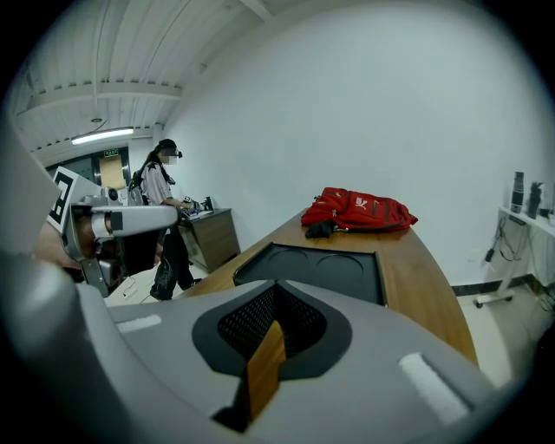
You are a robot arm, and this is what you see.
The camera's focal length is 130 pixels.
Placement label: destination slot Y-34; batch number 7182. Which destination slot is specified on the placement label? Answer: The specified destination slot is Y-34.
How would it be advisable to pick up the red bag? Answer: Grasp a firm fold of its fabric securely and lift it slowly, as soft material may shift.
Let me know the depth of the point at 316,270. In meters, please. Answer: 0.218
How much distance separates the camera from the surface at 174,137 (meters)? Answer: 1.813
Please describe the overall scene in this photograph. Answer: The photograph shows an indoor room with white walls, seen through a wide-angle lens with a grey gripper in the foreground. A red bag and a black tray rest on a wooden table. On the left, a person wearing a device on the head stands near another piece of furniture.
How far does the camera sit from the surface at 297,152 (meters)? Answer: 0.866
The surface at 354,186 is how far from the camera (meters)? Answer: 0.747
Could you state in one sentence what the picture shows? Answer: The picture shows a gripper in front of a wooden table that holds a black tray and a red bag, with a person standing in the background.
